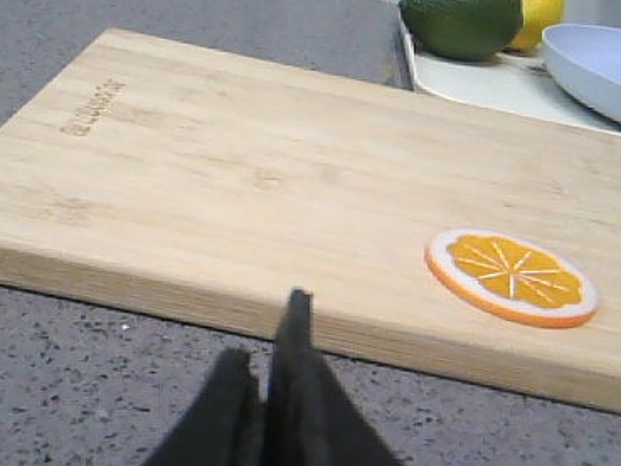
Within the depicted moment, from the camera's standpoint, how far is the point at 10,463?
0.636 feet

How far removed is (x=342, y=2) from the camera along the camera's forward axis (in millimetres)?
733

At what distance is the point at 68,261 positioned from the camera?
24.9 centimetres

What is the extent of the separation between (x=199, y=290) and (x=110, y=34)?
245 mm

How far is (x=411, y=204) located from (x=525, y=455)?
122 mm

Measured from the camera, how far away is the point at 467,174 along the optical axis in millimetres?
375

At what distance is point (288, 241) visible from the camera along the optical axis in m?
0.285

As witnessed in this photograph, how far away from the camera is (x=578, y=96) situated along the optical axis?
21.52 inches

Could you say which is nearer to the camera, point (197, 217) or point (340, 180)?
point (197, 217)

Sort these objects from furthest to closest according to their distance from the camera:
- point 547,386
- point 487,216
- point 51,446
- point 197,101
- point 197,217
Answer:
point 197,101 > point 487,216 > point 197,217 > point 547,386 > point 51,446

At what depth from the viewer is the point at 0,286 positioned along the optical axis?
0.833 feet

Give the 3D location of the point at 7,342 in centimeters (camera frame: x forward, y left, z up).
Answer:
(23.2, 8.6, -3.1)

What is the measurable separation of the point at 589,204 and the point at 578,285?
0.093m

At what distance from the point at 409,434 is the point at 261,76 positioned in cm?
25.3

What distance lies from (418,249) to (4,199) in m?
0.144

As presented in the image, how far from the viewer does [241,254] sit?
271 millimetres

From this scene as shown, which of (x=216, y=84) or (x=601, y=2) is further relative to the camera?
(x=601, y=2)

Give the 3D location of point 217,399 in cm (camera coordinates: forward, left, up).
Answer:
(10.6, 1.2, -2.1)

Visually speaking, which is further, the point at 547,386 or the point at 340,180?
the point at 340,180

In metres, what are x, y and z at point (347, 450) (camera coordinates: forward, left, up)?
(0.091, -0.004, -0.024)

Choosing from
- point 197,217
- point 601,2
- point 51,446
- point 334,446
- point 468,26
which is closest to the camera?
point 334,446

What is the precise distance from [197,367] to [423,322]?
0.234ft

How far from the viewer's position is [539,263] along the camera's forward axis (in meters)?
0.302
